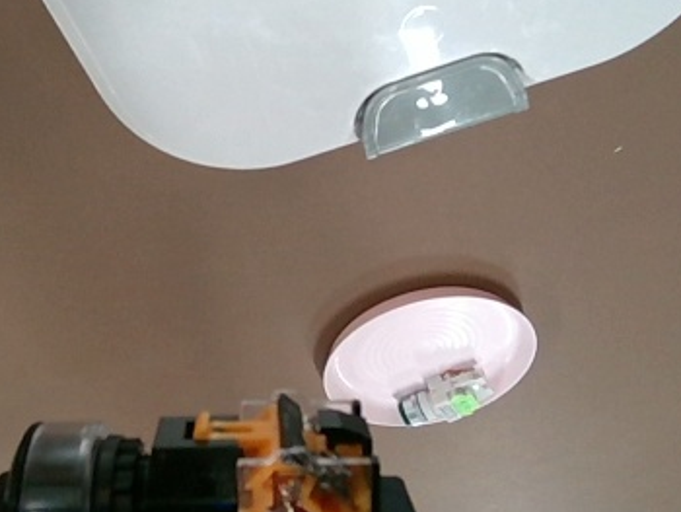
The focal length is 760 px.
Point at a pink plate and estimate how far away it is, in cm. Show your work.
Location: (421, 333)
Opposite edges: (326, 383), (529, 322)
Size in pixels = sqrt((529 - 326)^2 + (383 - 322)^2) = 212 px
Real size: about 17.9 cm
Distance from the camera = focal length * real size / size in pixels = 760 * 17.9 / 212 = 64.2 cm
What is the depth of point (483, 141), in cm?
50.2
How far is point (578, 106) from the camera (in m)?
0.488
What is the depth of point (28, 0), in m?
0.404
